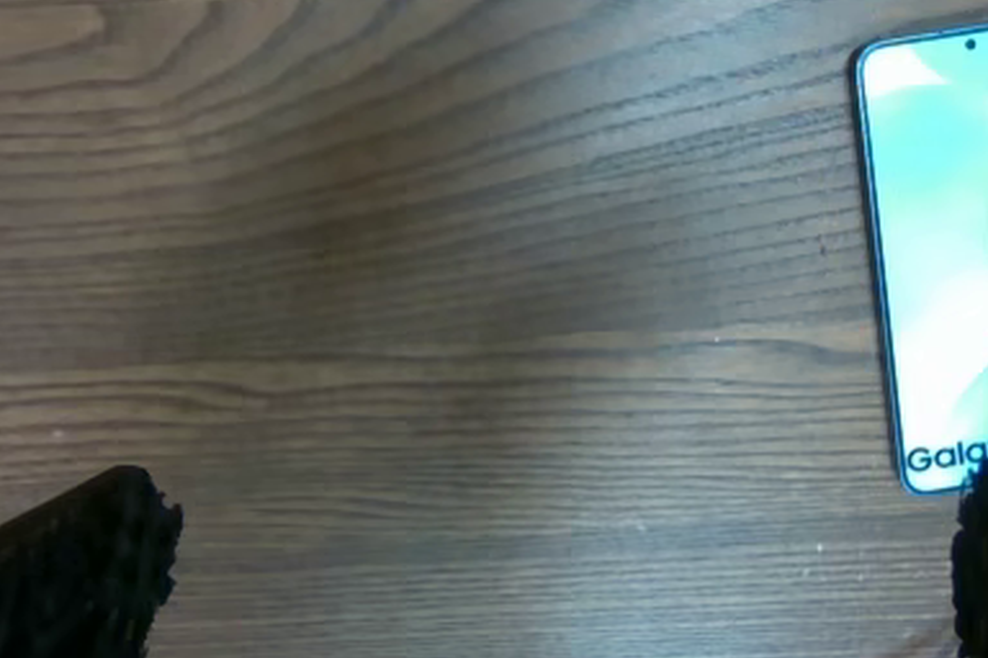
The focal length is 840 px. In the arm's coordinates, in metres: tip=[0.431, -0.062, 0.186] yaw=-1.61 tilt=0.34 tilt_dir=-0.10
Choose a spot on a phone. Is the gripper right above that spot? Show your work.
Phone: at (973, 93)
Going straight down, the gripper lands at: (557, 255)
Offset right in the picture ≈ 0.135 m
Offset up in the picture ≈ 0.055 m
Picture right, in the arm's axes = (cos(yaw), sin(yaw)) = (cos(-1.61), sin(-1.61)) = (-0.039, -0.999)
Picture up, in the arm's axes = (-sin(yaw), cos(yaw)) = (0.999, -0.039)
Move = offset right × picture right + offset up × picture up = 0.135 × (-0.039, -0.999) + 0.055 × (0.999, -0.039) = (0.050, -0.137) m
Target = tip + move = (0.431, -0.062) + (0.050, -0.137) = (0.481, -0.199) m
Length of the move = √(0.050² + (-0.137)²) = 0.146 m
Lined up (within 0.02 m)? 0.146 ≥ 0.02, so no
